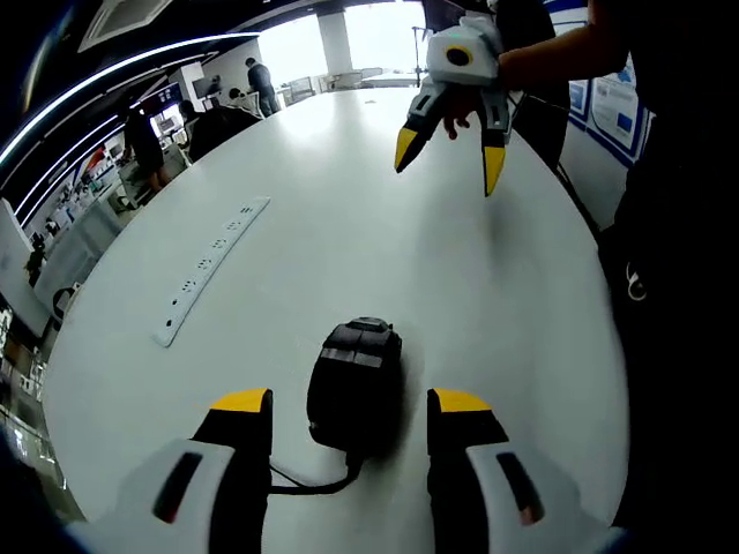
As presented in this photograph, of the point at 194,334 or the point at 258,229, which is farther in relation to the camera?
the point at 258,229

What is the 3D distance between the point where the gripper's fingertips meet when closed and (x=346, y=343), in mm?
28

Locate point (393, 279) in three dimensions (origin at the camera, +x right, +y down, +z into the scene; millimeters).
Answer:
(35, 2, 253)

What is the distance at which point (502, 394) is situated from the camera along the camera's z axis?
163mm

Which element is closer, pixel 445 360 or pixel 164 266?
pixel 445 360

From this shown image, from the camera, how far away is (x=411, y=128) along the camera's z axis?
208 millimetres

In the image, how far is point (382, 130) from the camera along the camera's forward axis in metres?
0.587

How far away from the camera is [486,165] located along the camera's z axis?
0.643 feet

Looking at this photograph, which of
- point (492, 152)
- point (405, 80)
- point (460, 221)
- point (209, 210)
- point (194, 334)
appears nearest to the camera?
point (492, 152)

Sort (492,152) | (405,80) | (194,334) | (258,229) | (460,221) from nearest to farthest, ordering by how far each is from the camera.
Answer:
(492,152) < (194,334) < (460,221) < (258,229) < (405,80)

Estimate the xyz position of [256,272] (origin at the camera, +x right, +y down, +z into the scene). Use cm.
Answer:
(-12.7, -0.6, 28.2)

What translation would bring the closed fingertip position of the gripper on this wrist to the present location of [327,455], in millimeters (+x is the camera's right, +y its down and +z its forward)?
(-29, 80, 36)

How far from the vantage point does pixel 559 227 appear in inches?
10.99

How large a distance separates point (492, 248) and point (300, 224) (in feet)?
0.850

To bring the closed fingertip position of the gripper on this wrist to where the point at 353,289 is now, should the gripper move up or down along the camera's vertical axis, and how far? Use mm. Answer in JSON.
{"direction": "up", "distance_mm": 47}

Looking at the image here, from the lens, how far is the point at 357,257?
279 millimetres

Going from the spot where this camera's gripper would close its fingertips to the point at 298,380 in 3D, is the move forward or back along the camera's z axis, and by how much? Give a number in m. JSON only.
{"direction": "forward", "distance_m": 0.079}

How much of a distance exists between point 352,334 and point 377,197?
0.272 m

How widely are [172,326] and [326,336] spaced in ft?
0.695

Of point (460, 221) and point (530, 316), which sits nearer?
point (530, 316)

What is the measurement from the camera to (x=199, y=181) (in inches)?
21.93

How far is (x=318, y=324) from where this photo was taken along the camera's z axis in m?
0.228

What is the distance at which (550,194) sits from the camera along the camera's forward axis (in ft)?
1.109

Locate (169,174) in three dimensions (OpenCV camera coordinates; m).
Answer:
(-2.288, -1.236, 2.054)

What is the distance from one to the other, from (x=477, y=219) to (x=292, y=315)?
0.878ft

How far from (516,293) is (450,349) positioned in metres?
0.103
